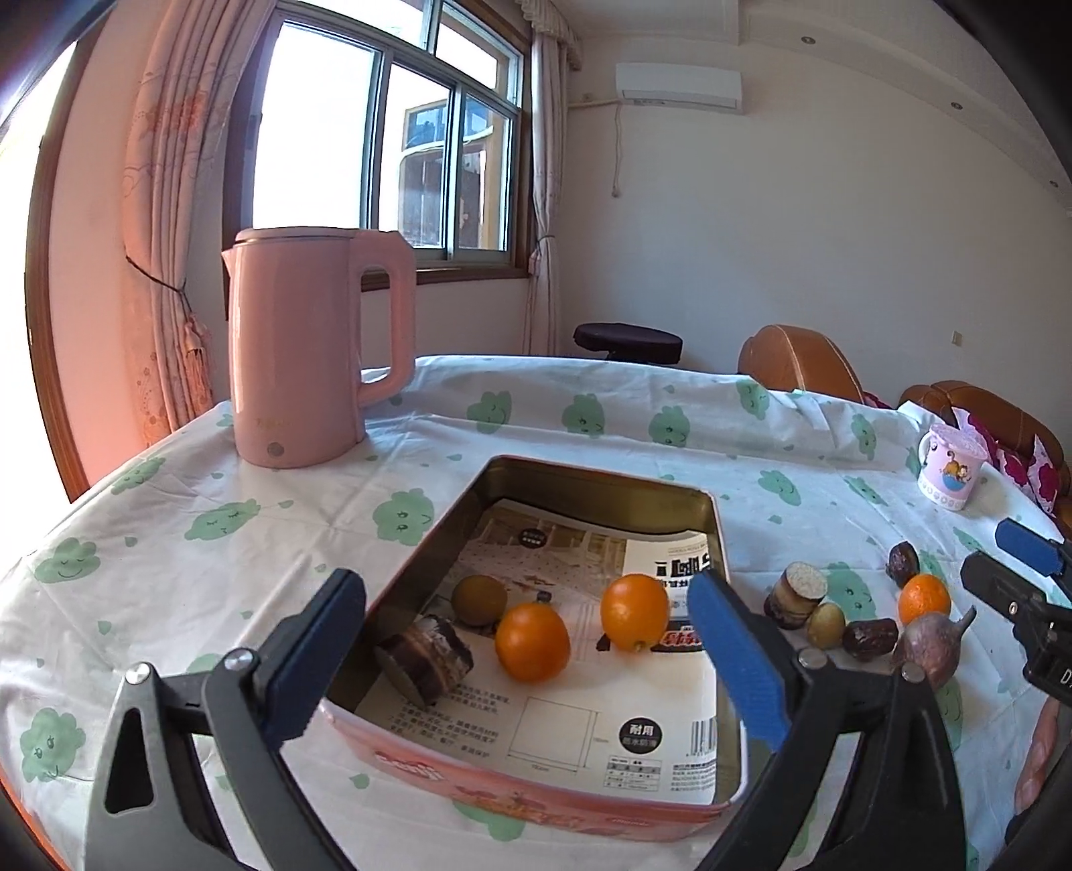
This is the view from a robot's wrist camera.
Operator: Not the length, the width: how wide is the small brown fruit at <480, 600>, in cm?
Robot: Approximately 2.8 cm
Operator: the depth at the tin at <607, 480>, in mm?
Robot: Approximately 263 mm
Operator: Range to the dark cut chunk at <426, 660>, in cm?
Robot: Approximately 14.5 cm
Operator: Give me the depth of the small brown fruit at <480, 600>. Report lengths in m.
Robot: Approximately 0.190 m
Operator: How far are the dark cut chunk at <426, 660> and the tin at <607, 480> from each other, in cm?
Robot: Approximately 16.4 cm
